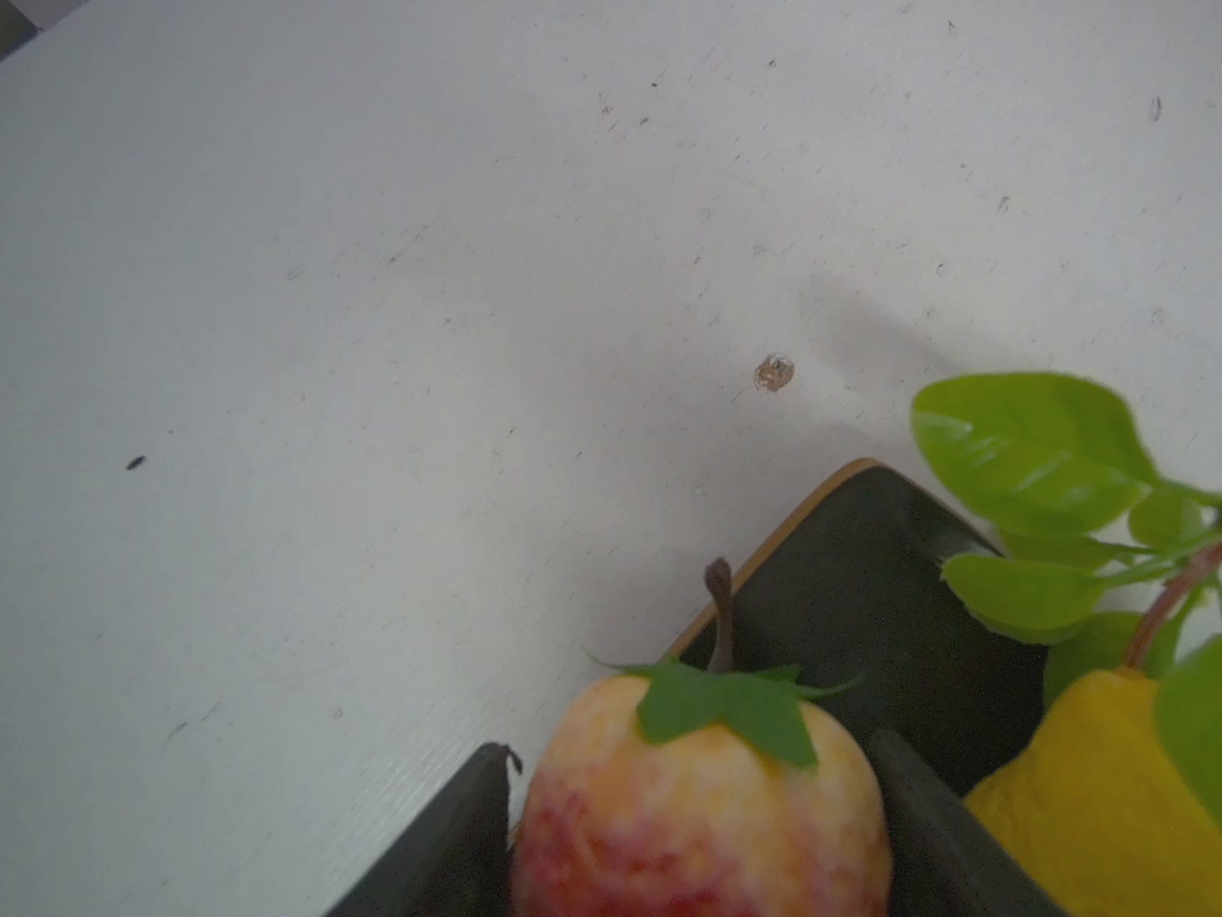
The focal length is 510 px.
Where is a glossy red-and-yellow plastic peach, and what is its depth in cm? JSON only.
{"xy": [695, 826], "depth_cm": 6.3}
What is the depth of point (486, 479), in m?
0.151
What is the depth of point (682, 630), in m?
0.135
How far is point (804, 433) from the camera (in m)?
0.149
